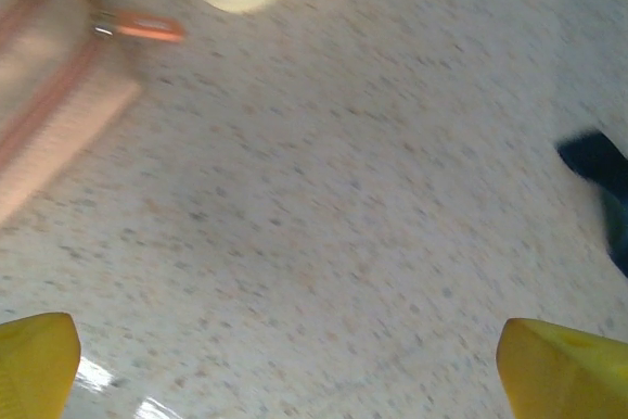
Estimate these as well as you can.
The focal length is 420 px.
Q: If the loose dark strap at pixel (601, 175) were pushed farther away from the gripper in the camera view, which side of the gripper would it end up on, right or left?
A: right
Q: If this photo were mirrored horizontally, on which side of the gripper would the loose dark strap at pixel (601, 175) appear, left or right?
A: left
